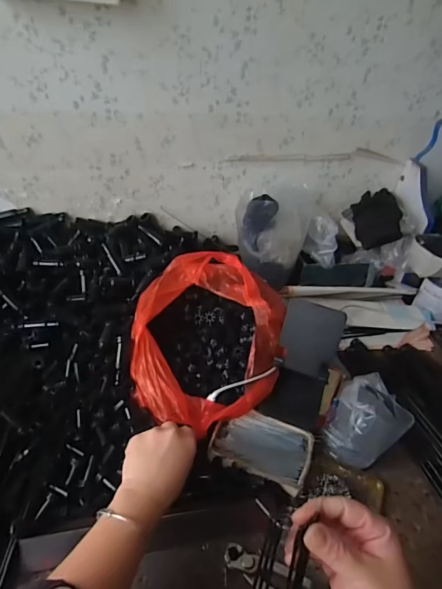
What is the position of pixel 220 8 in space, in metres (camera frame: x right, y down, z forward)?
(0.000, -0.430, 0.596)

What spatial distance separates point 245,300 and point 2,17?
528 mm

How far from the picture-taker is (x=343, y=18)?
24.90 inches

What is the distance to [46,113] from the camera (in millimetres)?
643

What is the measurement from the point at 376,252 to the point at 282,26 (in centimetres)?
43.3

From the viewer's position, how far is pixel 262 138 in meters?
0.74

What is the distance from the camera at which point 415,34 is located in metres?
0.67

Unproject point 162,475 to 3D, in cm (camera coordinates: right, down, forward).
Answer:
(-6.0, 18.7, 40.9)

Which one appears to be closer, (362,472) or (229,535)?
(229,535)

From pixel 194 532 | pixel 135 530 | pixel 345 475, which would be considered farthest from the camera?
pixel 345 475

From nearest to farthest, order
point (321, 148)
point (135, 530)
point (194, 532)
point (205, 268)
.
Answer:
1. point (135, 530)
2. point (194, 532)
3. point (205, 268)
4. point (321, 148)

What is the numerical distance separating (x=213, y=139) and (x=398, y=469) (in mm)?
611

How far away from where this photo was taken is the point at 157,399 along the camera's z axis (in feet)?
1.72

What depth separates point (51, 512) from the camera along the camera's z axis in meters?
0.45

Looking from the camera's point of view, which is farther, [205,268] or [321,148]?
[321,148]

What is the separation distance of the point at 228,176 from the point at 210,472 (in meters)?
0.53

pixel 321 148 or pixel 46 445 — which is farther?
pixel 321 148

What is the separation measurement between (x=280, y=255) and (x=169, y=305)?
24.6 centimetres

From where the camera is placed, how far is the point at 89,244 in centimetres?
71.1

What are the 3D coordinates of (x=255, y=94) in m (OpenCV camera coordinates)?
(0.060, -0.348, 0.689)

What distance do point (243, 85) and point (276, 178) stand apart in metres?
0.18

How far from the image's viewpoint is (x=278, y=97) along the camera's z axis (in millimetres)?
700

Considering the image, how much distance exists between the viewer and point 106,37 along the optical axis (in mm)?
593
